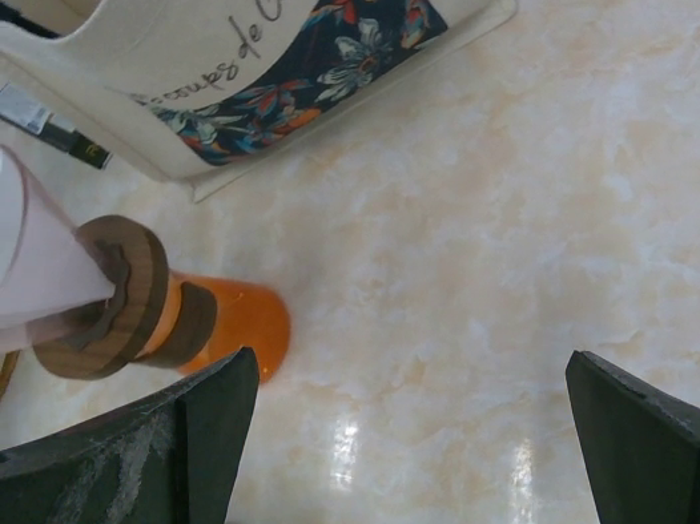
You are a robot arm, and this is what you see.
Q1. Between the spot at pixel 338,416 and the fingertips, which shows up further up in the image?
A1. The fingertips are further up in the image.

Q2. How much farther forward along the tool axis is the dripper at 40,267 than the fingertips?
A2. Estimated 8.0 cm.

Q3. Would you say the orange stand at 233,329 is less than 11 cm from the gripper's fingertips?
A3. No

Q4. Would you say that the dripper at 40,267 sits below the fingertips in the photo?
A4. No.

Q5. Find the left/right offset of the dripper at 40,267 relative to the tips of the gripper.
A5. 17.2 cm left to line up with the dripper at 40,267.

